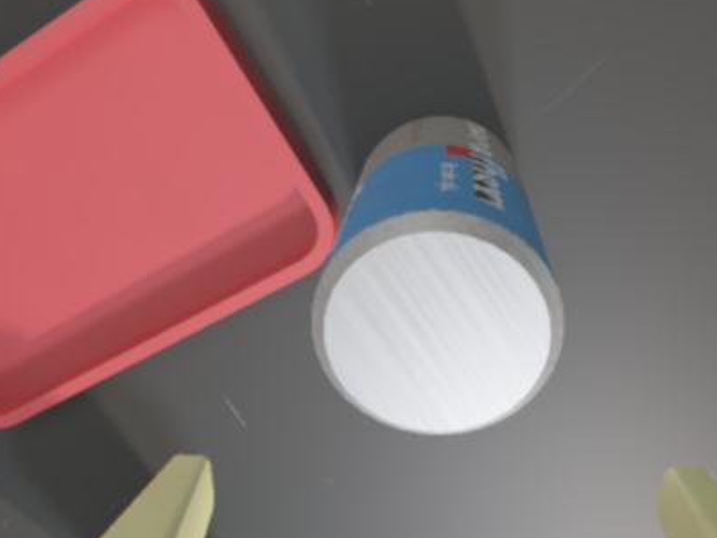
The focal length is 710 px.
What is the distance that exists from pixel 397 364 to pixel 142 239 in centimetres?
16.8

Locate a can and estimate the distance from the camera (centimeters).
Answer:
[438,286], 17.6 centimeters

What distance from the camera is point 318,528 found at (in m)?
0.373

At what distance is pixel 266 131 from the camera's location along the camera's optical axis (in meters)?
0.272

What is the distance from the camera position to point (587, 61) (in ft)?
0.872

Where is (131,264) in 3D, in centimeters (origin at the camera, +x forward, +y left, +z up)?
(31.9, 10.0, 0.2)

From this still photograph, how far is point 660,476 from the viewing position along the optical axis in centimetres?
33.7

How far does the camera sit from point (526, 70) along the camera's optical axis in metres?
0.270

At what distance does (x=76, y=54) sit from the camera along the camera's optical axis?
28.4 centimetres

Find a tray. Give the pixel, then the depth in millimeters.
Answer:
(110, 198), 308 millimeters

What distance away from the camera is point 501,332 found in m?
0.179

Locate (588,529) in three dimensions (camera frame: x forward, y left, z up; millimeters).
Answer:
(354, -116, -131)

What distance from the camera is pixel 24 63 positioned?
10.75 inches
